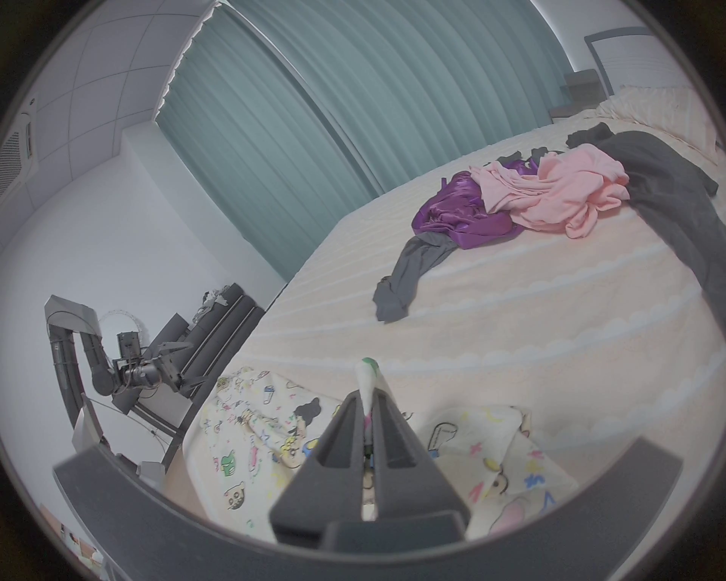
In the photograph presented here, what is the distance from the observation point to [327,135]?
119.2cm

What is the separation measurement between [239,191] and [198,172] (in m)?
0.673

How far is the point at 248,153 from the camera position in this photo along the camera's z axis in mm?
1358

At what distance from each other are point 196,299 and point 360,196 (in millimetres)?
1915

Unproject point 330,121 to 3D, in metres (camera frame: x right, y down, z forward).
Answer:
(-0.226, -1.176, 1.095)

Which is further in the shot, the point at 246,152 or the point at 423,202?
the point at 246,152

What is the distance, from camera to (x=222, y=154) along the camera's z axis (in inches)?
54.57

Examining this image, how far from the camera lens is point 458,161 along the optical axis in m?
0.813

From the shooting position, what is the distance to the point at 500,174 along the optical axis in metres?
0.263

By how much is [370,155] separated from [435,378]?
1482 mm

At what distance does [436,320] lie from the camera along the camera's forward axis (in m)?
0.231

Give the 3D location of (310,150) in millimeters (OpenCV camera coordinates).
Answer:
(-406, -1082, 1290)

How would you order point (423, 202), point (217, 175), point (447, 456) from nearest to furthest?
point (447, 456), point (423, 202), point (217, 175)

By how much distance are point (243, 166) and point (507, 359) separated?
216.1 centimetres

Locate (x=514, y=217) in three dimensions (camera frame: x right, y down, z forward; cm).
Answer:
(23.9, -11.5, 24.8)

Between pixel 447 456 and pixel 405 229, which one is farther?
pixel 405 229

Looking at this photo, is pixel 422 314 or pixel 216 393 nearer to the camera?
pixel 422 314

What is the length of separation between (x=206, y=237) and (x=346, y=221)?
1.628 meters

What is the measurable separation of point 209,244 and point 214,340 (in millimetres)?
992

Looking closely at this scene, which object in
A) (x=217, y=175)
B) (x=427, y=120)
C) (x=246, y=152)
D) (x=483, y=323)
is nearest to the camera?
(x=483, y=323)

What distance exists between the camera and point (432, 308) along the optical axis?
0.816ft

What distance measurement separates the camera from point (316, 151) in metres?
1.287

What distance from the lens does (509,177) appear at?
0.244 m
